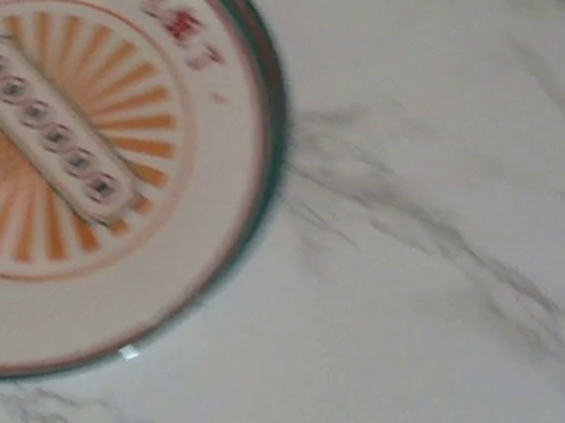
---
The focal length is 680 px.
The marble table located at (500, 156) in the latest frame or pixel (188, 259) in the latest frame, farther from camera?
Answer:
the marble table located at (500, 156) in the latest frame
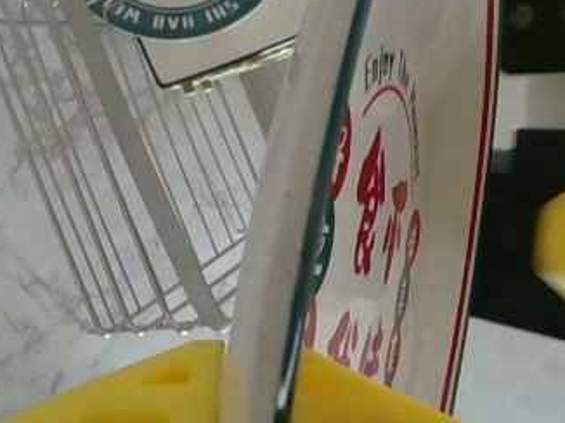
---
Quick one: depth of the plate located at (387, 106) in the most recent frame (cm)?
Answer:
14.6 centimetres
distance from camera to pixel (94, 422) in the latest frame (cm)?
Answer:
7.1 centimetres
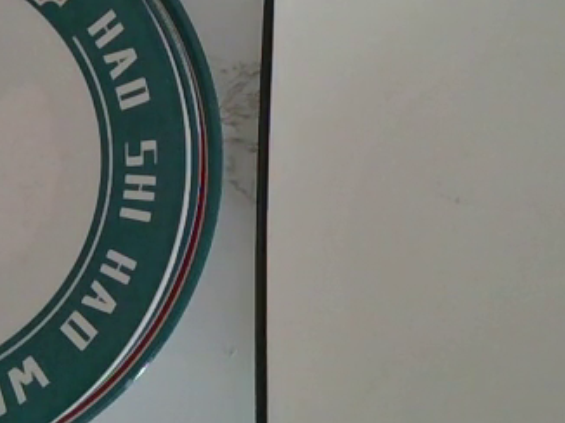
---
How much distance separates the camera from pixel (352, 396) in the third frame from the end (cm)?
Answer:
28.7 centimetres
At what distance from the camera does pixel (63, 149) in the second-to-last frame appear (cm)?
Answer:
43.8 centimetres
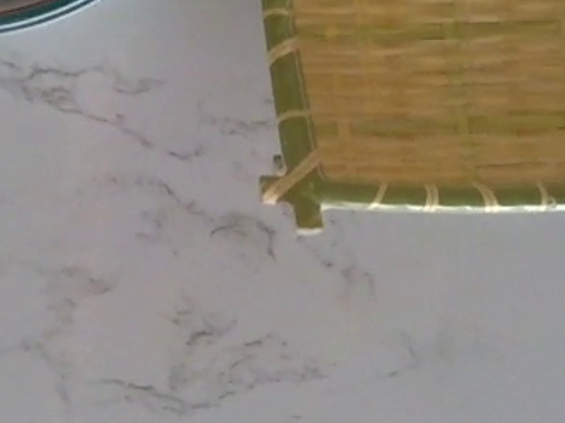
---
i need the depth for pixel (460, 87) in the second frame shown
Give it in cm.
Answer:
18.1 centimetres
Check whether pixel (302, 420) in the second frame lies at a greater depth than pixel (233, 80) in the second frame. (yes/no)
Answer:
no
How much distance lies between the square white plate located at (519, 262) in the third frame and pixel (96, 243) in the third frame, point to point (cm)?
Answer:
15.0 centimetres
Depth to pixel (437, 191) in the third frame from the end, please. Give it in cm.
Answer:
19.1 centimetres
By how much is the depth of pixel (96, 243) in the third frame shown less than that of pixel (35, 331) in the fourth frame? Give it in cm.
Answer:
5.1 centimetres
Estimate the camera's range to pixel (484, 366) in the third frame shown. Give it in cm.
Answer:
24.8 centimetres
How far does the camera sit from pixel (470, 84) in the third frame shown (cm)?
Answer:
25.0 centimetres
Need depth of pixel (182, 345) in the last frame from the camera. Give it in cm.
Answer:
25.4 centimetres
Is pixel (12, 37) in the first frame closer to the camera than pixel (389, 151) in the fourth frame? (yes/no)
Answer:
no
